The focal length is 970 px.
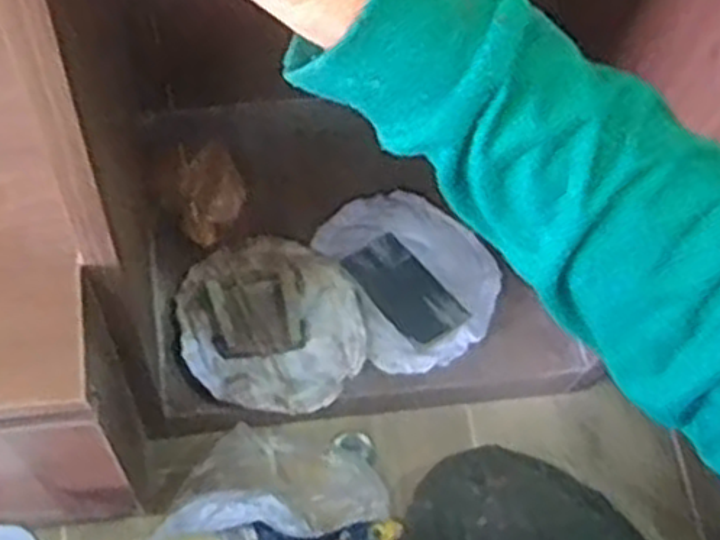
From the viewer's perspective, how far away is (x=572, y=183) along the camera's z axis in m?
0.336

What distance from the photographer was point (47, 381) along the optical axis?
1.832ft

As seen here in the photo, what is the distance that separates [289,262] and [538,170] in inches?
25.25

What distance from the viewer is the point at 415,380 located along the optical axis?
954mm

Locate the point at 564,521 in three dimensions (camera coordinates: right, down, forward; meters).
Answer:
(0.157, 0.195, 0.755)

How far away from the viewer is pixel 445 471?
892 millimetres

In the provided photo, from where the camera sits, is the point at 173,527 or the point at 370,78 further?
the point at 173,527

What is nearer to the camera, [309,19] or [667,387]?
[309,19]

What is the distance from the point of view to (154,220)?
95.8cm

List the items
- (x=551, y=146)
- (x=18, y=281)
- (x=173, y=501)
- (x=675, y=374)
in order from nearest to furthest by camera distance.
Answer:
(x=551, y=146), (x=675, y=374), (x=18, y=281), (x=173, y=501)

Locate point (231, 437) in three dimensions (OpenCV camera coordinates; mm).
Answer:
(-129, 168, 961)

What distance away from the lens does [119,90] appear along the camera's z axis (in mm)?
930

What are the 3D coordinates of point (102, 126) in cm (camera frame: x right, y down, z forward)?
(-24.7, -13.7, 92.7)

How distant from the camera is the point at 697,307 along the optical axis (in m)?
0.353

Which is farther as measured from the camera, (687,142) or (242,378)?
(242,378)

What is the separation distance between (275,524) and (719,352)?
64.1 centimetres

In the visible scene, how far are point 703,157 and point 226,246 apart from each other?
68.0 centimetres

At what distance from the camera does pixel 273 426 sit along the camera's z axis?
97.6 cm

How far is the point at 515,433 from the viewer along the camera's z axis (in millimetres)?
1025

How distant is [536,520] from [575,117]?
1.668 feet

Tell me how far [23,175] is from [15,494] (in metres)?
0.271

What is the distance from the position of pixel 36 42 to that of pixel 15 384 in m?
0.232

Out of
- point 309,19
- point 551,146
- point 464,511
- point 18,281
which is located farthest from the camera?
point 464,511
